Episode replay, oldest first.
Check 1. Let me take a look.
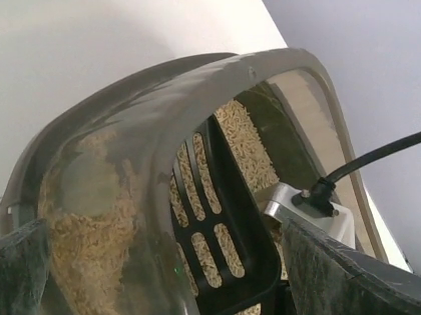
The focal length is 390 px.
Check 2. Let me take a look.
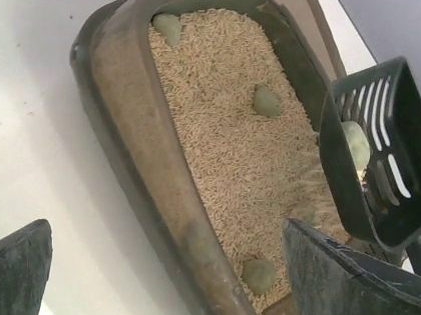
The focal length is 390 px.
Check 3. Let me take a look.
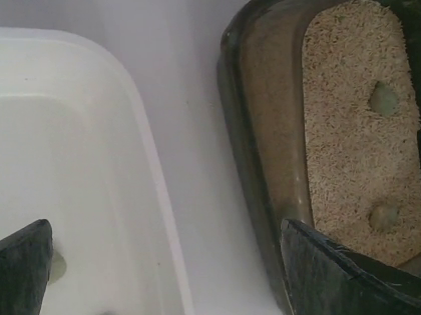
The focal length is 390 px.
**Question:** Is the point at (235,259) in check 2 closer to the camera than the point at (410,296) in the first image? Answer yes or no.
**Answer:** No.

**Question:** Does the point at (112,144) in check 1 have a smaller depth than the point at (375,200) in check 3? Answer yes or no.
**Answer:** Yes.

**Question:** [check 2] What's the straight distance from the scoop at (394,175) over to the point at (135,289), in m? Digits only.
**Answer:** 0.219

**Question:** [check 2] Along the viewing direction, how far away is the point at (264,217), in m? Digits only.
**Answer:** 0.411

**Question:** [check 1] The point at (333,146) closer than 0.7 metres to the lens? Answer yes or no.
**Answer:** Yes.

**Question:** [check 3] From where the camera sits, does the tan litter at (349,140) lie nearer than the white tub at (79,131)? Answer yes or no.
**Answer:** No.

